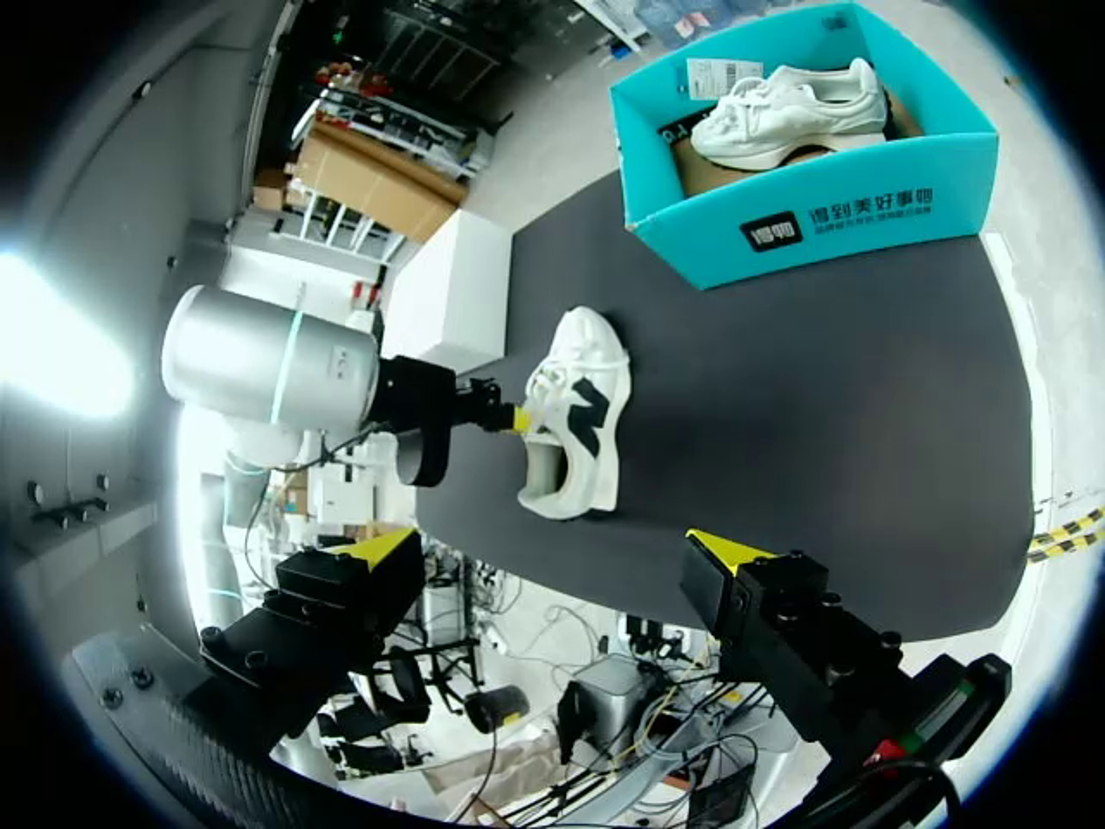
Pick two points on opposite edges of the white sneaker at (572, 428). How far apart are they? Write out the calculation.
True span: about 27.4 cm
Edge pixels: (561, 518), (588, 309)
Span in pixels = sqrt((588 - 561)^2 + (518 - 309)^2) = 211 px
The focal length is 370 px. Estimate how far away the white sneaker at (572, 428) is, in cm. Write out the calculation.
Depth = focal length * true span / span in pixels = 370 * 27.4 / 211 = 48.0 cm
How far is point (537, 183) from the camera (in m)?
2.15
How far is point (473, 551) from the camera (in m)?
0.70
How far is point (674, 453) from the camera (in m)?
0.42
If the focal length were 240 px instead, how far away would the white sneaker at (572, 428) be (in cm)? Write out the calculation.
Depth = focal length * true span / span in pixels = 240 * 27.4 / 211 = 31.2 cm
